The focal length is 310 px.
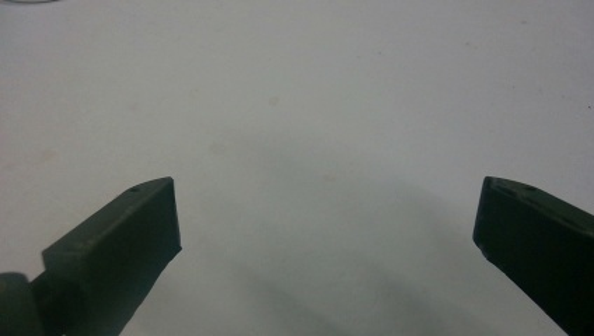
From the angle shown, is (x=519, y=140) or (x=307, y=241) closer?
(x=307, y=241)

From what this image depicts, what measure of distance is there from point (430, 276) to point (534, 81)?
14.3cm

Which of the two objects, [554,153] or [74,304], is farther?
[554,153]

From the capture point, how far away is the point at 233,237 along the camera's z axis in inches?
5.13

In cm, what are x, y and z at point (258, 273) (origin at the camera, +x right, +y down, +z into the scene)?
(-1.5, 4.3, 12.2)

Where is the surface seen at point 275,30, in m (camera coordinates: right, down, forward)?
(-0.015, -0.096, 0.212)

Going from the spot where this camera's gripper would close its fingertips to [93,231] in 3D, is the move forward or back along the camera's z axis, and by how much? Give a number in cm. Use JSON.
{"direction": "back", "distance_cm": 5.3}

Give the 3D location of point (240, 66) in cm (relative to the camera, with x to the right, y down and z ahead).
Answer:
(-3.5, -6.4, 19.1)

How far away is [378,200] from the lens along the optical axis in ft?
0.457

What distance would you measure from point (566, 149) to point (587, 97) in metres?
0.046

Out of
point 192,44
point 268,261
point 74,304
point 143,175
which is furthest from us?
point 192,44

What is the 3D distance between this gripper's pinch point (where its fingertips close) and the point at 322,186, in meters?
0.031

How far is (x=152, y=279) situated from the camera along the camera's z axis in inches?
2.95

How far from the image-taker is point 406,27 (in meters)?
0.211

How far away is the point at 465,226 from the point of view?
13.2cm

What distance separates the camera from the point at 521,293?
4.60 inches

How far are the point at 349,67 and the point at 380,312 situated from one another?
13.9 centimetres

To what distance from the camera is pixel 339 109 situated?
170 mm

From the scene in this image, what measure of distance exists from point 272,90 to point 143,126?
0.243 feet

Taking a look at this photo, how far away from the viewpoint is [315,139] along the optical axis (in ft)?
0.521

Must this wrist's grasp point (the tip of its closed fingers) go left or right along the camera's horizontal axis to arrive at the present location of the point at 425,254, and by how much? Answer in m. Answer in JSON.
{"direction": "right", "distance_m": 0.044}

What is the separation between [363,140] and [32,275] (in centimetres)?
14.9

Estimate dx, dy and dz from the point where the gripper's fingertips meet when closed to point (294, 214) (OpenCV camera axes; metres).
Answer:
(-0.010, 0.014, 0.023)

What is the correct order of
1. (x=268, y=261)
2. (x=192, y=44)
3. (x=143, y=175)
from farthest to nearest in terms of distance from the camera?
1. (x=192, y=44)
2. (x=143, y=175)
3. (x=268, y=261)

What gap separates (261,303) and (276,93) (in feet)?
0.371

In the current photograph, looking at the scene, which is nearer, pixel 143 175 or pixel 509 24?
pixel 143 175

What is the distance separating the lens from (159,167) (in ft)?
0.493
